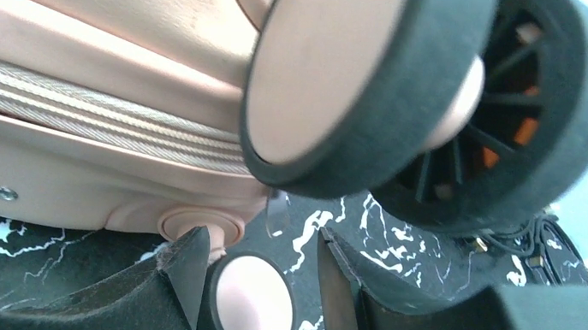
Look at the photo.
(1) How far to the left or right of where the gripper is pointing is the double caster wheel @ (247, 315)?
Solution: That's 0.7 centimeters to the left.
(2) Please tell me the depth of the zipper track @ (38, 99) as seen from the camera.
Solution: It's 9.9 centimeters away.
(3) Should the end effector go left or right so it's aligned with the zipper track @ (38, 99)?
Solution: Left, I think.
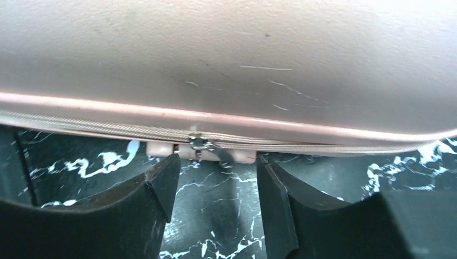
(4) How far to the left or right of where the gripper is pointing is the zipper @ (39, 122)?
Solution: That's 10.5 centimeters to the left.
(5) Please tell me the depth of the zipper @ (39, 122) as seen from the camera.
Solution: It's 13.7 centimeters away.
